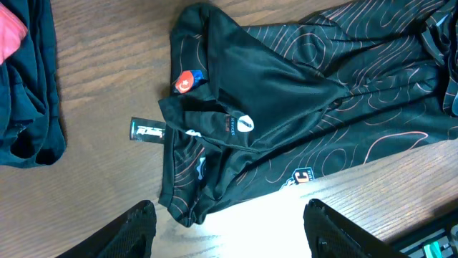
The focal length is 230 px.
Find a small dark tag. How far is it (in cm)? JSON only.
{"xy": [147, 129], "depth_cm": 31.3}
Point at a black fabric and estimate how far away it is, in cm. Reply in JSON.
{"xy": [32, 142], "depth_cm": 27.3}
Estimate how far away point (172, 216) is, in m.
0.327
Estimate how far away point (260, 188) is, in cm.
32.2
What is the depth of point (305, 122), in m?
0.313
